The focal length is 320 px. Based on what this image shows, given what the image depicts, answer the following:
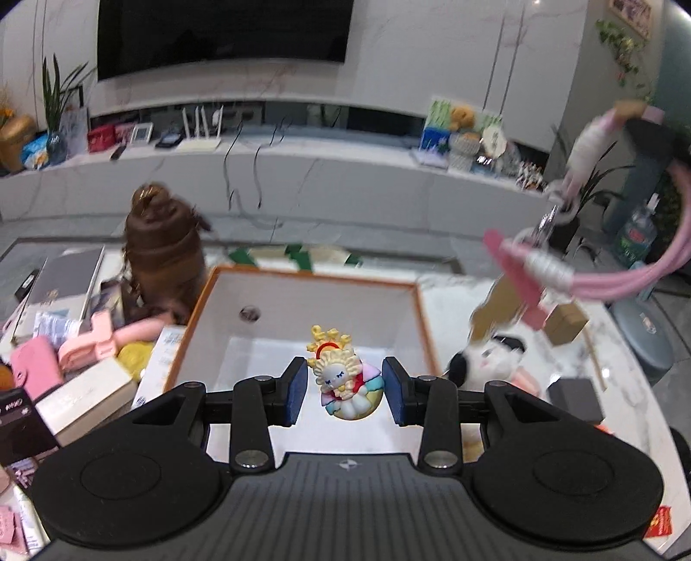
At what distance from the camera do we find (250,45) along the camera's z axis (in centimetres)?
98.6

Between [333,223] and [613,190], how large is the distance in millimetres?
1855

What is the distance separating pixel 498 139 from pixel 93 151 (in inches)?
80.64

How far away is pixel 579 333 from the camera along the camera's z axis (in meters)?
0.472

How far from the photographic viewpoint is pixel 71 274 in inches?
15.81

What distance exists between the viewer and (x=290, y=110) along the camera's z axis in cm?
130.8

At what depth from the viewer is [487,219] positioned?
1.408 m

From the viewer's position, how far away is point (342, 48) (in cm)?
102.5

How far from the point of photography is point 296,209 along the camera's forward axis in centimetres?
134.9

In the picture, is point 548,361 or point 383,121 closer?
point 548,361

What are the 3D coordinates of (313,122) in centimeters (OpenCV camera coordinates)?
(-15.9, -77.7, 136.4)

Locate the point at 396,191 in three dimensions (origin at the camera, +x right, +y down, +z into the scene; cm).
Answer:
(20.6, -41.4, 131.5)

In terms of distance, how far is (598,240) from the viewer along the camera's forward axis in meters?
1.748

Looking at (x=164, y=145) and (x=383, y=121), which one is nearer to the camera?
(x=164, y=145)

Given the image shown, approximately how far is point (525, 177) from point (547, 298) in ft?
3.614

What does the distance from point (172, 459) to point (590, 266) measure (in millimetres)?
2062

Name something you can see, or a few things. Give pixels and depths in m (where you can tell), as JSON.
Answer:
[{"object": "marble table", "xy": [631, 389]}, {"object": "black ear", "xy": [458, 368], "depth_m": 0.334}]

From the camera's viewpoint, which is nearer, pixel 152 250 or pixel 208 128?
pixel 152 250
